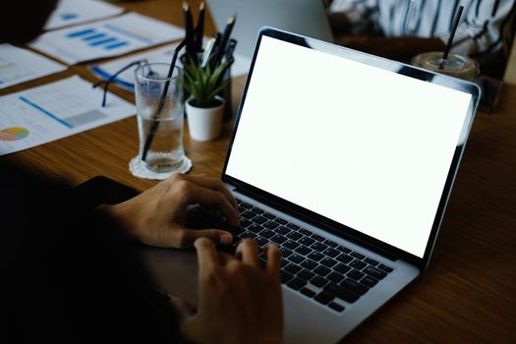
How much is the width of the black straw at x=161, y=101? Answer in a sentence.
That'd be about 0.7 cm.
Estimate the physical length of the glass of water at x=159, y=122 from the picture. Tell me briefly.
Somewhere around 15.8 cm.
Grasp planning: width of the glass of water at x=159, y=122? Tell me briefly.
About 6.0 cm across.
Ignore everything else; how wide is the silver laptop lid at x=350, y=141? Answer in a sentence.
I'd say 26.6 cm.
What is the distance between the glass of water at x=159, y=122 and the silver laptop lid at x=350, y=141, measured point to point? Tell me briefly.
Roughly 28.9 cm in a straight line.
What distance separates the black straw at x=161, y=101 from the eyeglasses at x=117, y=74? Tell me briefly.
About 22.1 cm apart.
